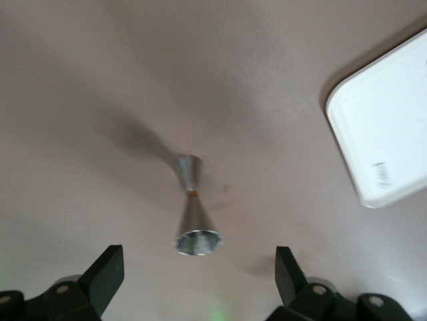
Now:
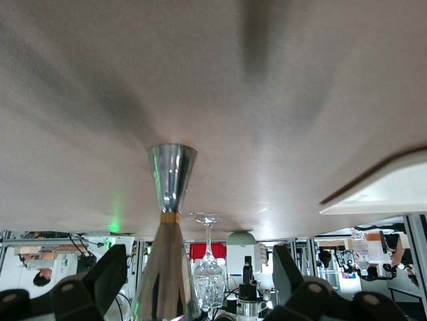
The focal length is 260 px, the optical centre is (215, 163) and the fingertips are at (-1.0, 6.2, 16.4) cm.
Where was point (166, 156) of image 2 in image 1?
[182, 164]
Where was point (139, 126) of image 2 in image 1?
[158, 146]
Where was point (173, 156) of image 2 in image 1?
[185, 160]
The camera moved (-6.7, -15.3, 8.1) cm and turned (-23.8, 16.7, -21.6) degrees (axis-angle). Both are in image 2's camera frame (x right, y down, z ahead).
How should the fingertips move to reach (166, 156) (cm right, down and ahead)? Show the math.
Same point in image 1: (182, 164)
Lens distortion: small
Without the rotation = (182, 164) rotated by (23.8, -16.7, 21.6) degrees = (118, 15)
Parallax in y = 15 − 156 = -141 px
Pixels from centre = 15 − 163 = -148 px
Depth = (focal length × move down − pixels from centre × move ahead) ÷ parallax = (260 × (-15.3) − (-148) × 8.1) ÷ (-141) = (-3978 − (-1198.8)) ÷ (-141) = -2779.2 ÷ (-141) = 19.7 cm
Right of the camera = (x − centre x) × depth ÷ focal length = (166 − 215) × 19.7 ÷ 260 = -3.7 cm
Down from the camera = (y − centre y) × depth ÷ focal length = (156 − 163) × 19.7 ÷ 260 = -0.5 cm
From the fingertips = (right, down, depth) − fingertips = (-3.7, -0.5, 19.7) − (-1.0, 6.2, 16.4) = (-2.7, -6.7, 3.3) cm
Would closing now pinch that exact spot? no
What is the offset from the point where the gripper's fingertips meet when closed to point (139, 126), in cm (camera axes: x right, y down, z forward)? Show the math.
Same point in image 1: (158, 146)
Lens distortion: small
Without the rotation = (158, 146) rotated by (23.8, -16.7, 21.6) degrees = (93, -25)
Parallax in y = -25 − 126 = -151 px
Pixels from centre = -25 − 163 = -188 px
Depth = (focal length × move down − pixels from centre × move ahead) ÷ parallax = (260 × (-15.3) − (-188) × 8.1) ÷ (-151) = (-3978 − (-1522.8)) ÷ (-151) = -2455.2 ÷ (-151) = 16.3 cm
Right of the camera = (x − centre x) × depth ÷ focal length = (139 − 215) × 16.3 ÷ 260 = -4.8 cm
Down from the camera = (y − centre y) × depth ÷ focal length = (126 − 163) × 16.3 ÷ 260 = -2.3 cm
From the fingertips = (right, down, depth) − fingertips = (-4.8, -2.3, 16.3) − (-1.0, 6.2, 16.4) = (-3.8, -8.5, -0.1) cm
Would closing now pinch that exact spot? no
